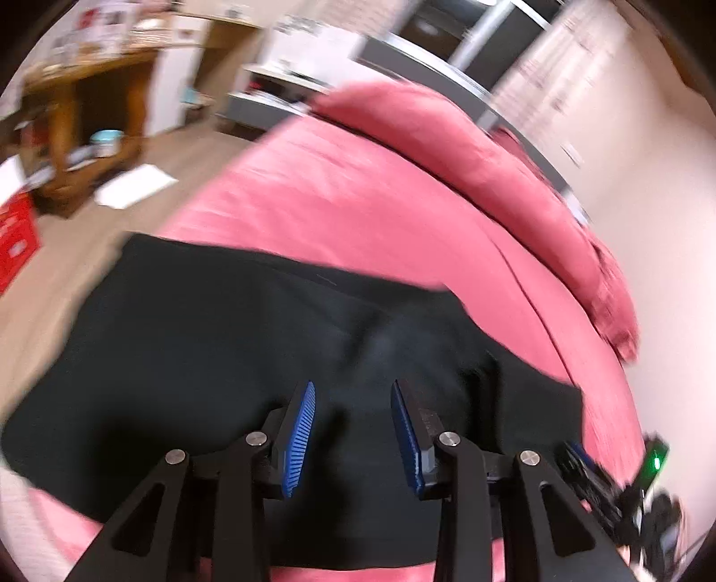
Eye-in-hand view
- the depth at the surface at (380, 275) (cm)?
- 28.0 cm
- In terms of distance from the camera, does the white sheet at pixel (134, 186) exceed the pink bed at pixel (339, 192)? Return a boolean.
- True
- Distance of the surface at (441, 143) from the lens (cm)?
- 55.0 cm
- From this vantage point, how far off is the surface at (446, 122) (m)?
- 0.527 m
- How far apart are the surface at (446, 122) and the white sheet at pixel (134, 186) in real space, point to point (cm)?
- 113.6 cm
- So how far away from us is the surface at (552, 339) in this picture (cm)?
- 40.9 cm
